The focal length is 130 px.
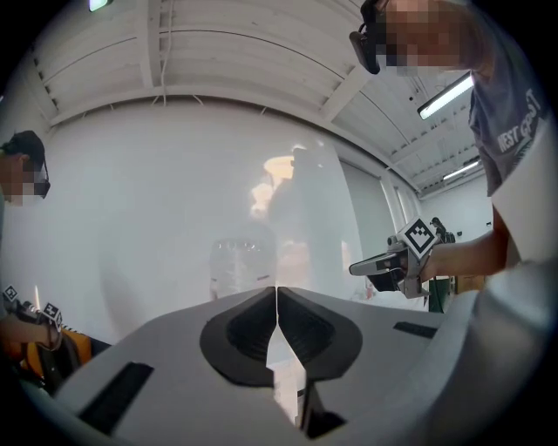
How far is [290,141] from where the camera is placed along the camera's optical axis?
1.191 meters

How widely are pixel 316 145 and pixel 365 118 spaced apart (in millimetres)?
946

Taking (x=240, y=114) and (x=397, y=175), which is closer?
(x=240, y=114)

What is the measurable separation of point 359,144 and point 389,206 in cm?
132.5

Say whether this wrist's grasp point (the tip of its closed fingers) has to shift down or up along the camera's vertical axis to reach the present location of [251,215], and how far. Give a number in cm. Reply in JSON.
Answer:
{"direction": "up", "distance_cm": 10.0}

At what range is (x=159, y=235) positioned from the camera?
593 millimetres

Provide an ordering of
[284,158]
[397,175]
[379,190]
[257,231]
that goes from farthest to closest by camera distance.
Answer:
[397,175], [379,190], [284,158], [257,231]

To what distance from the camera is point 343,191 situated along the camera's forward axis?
4.184ft

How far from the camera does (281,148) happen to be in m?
1.111

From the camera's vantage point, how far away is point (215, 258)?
440 millimetres

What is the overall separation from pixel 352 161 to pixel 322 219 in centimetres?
147.6

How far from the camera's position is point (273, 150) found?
1.069 m

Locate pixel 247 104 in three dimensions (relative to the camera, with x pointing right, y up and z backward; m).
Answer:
(-0.343, 1.310, -1.148)

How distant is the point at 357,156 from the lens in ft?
5.693

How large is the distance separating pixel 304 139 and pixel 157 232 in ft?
5.070

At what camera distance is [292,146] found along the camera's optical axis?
117.5 centimetres

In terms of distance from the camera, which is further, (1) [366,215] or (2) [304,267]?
(1) [366,215]

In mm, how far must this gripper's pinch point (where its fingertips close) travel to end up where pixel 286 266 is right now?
746

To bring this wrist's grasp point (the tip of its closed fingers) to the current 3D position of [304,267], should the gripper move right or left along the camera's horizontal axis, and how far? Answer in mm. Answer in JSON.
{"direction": "right", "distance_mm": 174}

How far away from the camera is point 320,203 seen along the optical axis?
108.6cm

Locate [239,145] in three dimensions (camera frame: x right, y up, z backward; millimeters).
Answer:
(-315, 635, -956)

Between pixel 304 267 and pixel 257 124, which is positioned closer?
pixel 304 267

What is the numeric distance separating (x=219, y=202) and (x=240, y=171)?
0.288m

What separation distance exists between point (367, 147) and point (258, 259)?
2322 millimetres

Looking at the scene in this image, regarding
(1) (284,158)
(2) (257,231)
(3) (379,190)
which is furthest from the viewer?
(3) (379,190)

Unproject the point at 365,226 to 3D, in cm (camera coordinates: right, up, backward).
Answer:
(114.3, -4.2, -153.5)

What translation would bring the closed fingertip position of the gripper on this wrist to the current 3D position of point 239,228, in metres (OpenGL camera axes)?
(-0.244, 0.018, -0.671)
